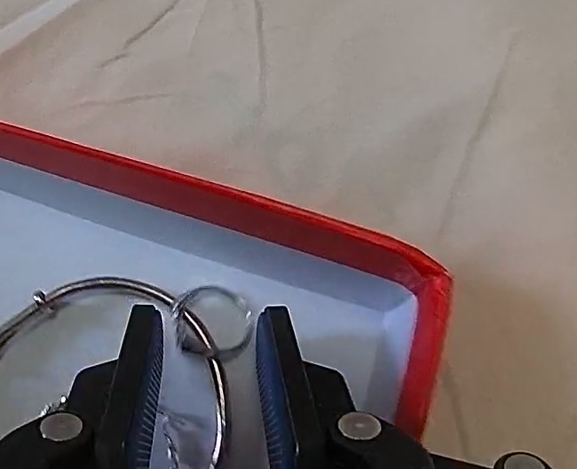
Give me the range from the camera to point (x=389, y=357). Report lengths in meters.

It's roughly 0.128 m from the lens.

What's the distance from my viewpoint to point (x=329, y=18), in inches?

Point (x=329, y=18) sits about 6.2 in away.

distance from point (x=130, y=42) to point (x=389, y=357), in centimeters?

Looks like 11.6 cm.

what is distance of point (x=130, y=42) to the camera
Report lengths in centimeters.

Around 15.4 cm.

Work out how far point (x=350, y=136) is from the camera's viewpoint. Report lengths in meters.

Somewhere near 0.144 m.

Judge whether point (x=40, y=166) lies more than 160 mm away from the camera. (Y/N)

N

